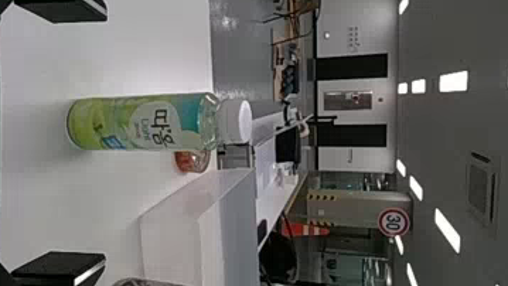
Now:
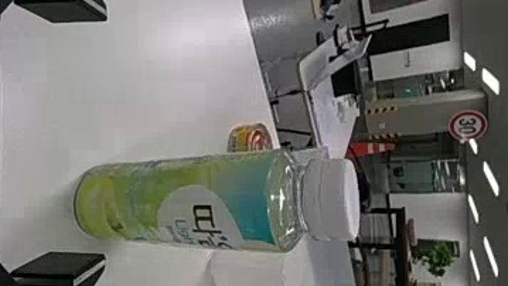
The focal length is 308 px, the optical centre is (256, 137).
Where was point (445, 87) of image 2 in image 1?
[380, 187]
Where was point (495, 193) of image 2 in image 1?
out of view
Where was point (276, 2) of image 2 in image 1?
[242, 78]
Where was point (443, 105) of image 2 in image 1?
[375, 202]
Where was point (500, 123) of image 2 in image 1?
[422, 227]
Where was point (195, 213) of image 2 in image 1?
[156, 114]
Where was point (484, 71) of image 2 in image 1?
[411, 178]
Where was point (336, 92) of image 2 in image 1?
[277, 157]
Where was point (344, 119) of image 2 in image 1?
[281, 184]
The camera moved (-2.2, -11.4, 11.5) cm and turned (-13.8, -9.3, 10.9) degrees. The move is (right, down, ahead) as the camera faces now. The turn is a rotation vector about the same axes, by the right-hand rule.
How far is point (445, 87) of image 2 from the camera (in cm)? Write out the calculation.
Match in image 1: (380, 187)
Lens distortion: small
With the camera's turn undone = (380, 187) rotated by (13.8, 9.3, -10.9) degrees = (443, 82)
Parallax in y = 82 - 87 = -5 px, too small to triangulate
Depth ~ 766.1 cm
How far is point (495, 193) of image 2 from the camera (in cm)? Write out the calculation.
Match in image 1: out of view, so can't triangulate
Depth ~ 616.8 cm
